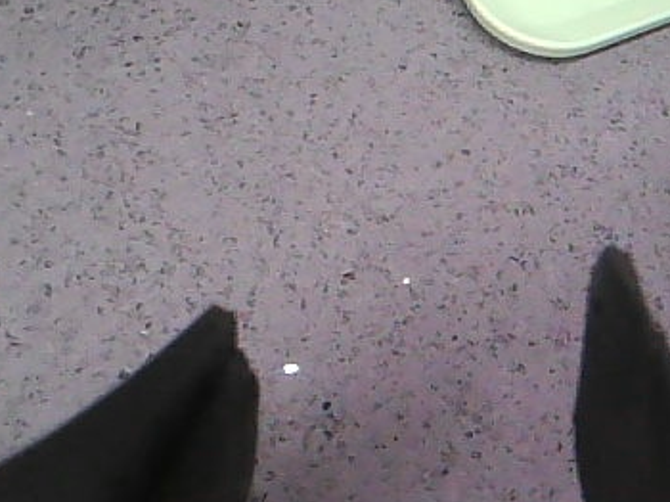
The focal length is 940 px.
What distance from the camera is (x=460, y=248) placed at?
0.309 meters

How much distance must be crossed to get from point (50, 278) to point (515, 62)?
0.572 feet

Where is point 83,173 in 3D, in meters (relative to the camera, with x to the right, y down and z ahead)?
(-0.081, -0.026, 0.315)

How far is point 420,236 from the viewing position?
0.310 m

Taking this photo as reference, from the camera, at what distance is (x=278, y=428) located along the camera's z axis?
286 millimetres

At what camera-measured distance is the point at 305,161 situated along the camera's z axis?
31.9 centimetres

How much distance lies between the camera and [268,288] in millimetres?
302

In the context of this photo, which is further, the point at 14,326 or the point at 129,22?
the point at 129,22

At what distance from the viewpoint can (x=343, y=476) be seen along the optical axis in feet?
0.921

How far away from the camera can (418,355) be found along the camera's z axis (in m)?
0.295

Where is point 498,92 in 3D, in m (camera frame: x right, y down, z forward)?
(0.059, -0.057, 0.332)

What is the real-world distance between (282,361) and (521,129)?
11.6 cm

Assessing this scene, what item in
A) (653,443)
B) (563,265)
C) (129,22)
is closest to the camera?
(653,443)

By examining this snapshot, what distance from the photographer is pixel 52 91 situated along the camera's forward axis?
0.327 metres

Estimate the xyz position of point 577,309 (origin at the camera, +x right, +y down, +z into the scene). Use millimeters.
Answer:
(78, 19, 301)

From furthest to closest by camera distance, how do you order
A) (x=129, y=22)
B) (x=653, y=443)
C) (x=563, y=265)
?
(x=129, y=22) > (x=563, y=265) > (x=653, y=443)

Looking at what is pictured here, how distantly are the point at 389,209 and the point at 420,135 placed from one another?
0.102 ft

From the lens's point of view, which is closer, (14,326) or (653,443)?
(653,443)

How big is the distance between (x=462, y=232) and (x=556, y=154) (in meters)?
0.046

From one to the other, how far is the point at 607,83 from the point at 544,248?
73 millimetres

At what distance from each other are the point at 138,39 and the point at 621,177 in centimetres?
17.7

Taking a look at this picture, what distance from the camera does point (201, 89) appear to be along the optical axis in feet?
1.080

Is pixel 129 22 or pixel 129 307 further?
pixel 129 22
